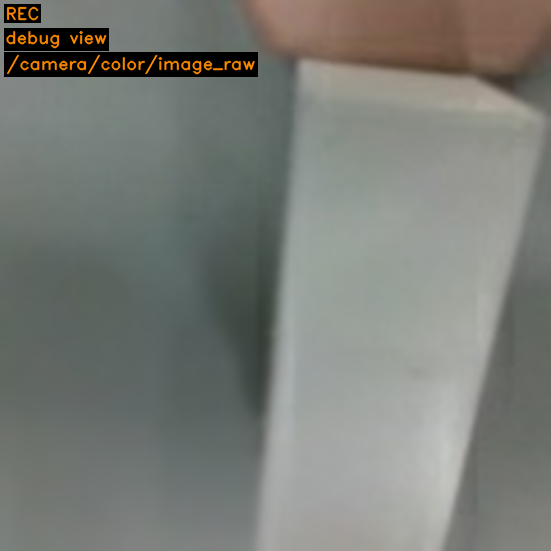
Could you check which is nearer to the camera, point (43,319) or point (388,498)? Point (388,498) is nearer the lens.
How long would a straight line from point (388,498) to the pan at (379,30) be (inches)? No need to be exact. Roughly 2 inches in a straight line.
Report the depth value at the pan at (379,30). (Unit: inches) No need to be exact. Its depth is about 3 inches.
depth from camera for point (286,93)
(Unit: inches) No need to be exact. Point (286,93) sits about 4 inches away.
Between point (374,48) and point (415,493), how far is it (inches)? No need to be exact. Roughly 2 inches.
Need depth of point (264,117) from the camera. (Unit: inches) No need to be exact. Close to 4 inches.
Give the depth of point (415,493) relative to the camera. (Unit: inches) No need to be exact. Depth: 3 inches.
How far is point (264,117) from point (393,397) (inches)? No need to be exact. They're about 2 inches apart.
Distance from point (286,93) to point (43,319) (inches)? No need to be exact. Close to 2 inches.
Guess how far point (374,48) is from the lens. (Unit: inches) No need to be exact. Around 3 inches.
